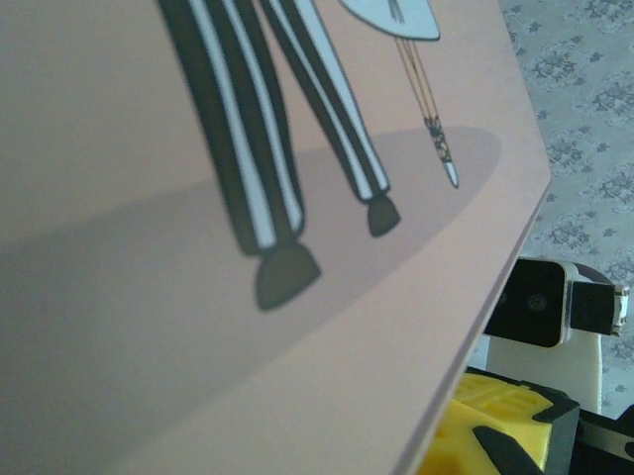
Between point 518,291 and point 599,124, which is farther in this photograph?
point 599,124

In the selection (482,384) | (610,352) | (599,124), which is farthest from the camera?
(610,352)

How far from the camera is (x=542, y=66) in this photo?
1.711 feet

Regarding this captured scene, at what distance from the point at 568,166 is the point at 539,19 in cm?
20.1

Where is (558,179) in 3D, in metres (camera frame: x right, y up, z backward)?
(0.331, 0.082, -0.540)

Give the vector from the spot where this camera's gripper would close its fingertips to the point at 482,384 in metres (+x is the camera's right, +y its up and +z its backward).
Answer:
(0.064, -0.024, -0.063)

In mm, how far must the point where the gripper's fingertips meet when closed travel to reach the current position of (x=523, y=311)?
136

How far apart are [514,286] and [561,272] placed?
0.02 m

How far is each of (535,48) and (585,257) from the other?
29.7cm

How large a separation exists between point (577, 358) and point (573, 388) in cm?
1.4

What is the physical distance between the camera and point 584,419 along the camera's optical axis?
0.17 m

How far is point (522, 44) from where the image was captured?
525mm

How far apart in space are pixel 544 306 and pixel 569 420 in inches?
2.23

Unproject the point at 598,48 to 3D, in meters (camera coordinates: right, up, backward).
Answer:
(0.356, 0.243, -0.494)

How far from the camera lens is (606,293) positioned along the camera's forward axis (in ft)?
0.56

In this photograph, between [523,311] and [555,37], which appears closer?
[523,311]

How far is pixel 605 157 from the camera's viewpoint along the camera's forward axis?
0.51m

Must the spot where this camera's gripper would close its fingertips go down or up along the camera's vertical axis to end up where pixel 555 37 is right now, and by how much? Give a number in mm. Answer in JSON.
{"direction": "up", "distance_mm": 302}

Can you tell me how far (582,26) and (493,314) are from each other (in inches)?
19.64

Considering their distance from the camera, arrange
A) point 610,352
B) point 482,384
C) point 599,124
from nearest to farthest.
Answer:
point 482,384
point 599,124
point 610,352

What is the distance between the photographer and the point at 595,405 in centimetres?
17.6

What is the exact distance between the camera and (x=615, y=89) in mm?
495

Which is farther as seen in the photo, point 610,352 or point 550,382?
point 610,352

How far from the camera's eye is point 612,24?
484 millimetres

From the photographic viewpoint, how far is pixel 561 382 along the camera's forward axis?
0.18 meters

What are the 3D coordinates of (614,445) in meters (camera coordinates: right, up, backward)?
(0.120, -0.085, -0.157)
